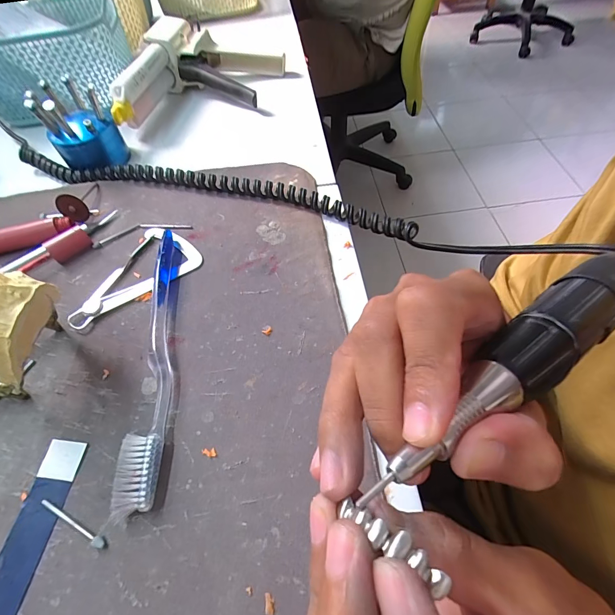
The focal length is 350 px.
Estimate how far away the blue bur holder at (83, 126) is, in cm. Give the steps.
Opposite edges: (43, 79), (105, 166)
True size across the line of sight ~ 10.0 cm
Apparent size = sqrt((105 - 43)**2 + (166 - 79)**2) = 107 px
Depth = focal length * true size / apparent size = 350 * 10.0 / 107 = 32.7 cm
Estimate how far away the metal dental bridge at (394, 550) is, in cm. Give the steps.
Opposite edges: (341, 502), (450, 591)
True size across the line of sight ~ 3.7 cm
Apparent size = sqrt((450 - 341)**2 + (591 - 502)**2) = 141 px
Depth = focal length * true size / apparent size = 350 * 3.7 / 141 = 9.2 cm
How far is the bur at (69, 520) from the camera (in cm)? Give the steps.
Opposite edges: (40, 502), (107, 546)
True size across the line of sight ~ 3.9 cm
Apparent size = sqrt((107 - 40)**2 + (546 - 502)**2) = 80 px
Depth = focal length * true size / apparent size = 350 * 3.9 / 80 = 17.1 cm
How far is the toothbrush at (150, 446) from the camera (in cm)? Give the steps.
Opposite edges: (169, 230), (116, 524)
True size across the line of sight ~ 18.9 cm
Apparent size = sqrt((169 - 116)**2 + (524 - 230)**2) = 299 px
Depth = focal length * true size / apparent size = 350 * 18.9 / 299 = 22.1 cm
